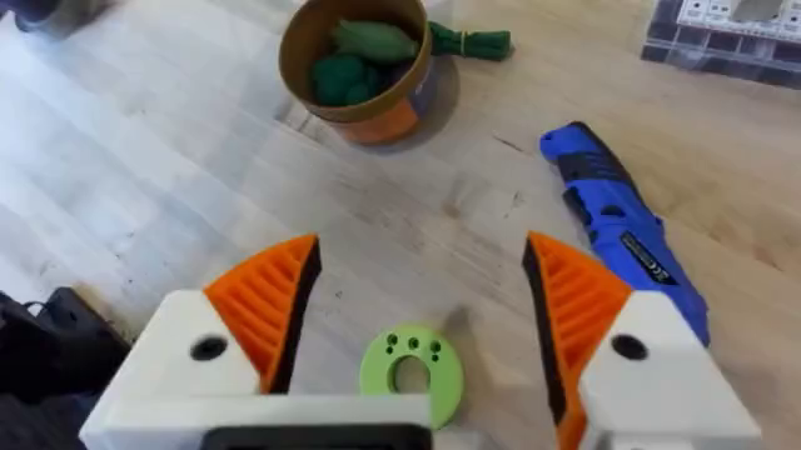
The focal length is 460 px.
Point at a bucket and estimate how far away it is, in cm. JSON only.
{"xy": [379, 120], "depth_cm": 40.4}
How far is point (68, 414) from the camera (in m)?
0.480
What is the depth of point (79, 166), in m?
0.578
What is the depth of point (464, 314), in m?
0.401
